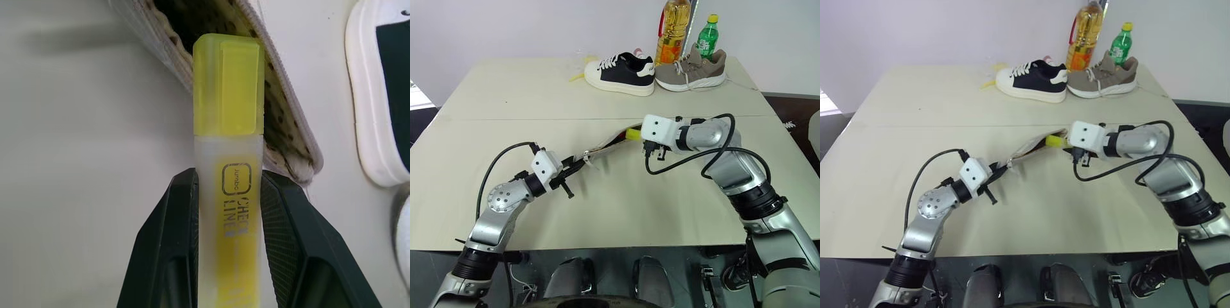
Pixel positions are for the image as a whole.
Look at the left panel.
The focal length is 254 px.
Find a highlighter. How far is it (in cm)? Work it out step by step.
Location: (229, 128)
Edge pixels: (195, 170), (261, 170)
Size in pixels = 261 - 195 = 66 px
True size: about 2.4 cm
Distance from the camera = focal length * true size / size in pixels = 254 * 2.4 / 66 = 9.2 cm
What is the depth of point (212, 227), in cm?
9.2
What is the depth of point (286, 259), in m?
0.066
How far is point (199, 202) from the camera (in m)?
0.091
